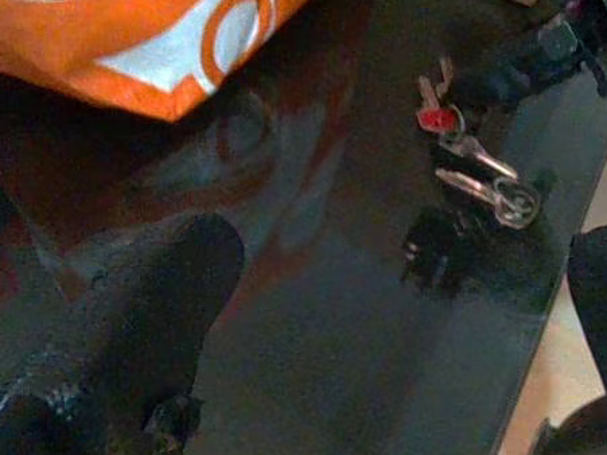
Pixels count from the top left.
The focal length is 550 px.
[request] Depth of the spot at (377, 267) from the viewer?
[reply] 256 mm
[request] Depth of the spot at (35, 264) from the viewer?
[reply] 259 mm
[request] Depth of the spot at (594, 252) from the viewer?
[reply] 90 mm
[request] Depth of the spot at (249, 8) from the viewer?
[reply] 294 mm
